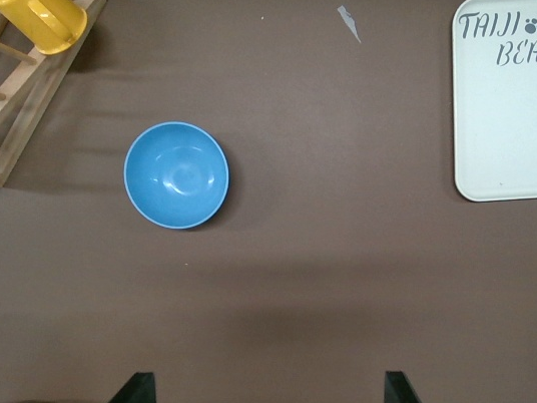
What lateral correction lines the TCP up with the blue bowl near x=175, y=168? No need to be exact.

left by 0.15 m

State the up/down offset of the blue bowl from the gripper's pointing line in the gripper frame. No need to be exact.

up by 0.12 m

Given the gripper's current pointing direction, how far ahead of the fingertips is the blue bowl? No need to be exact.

0.37 m

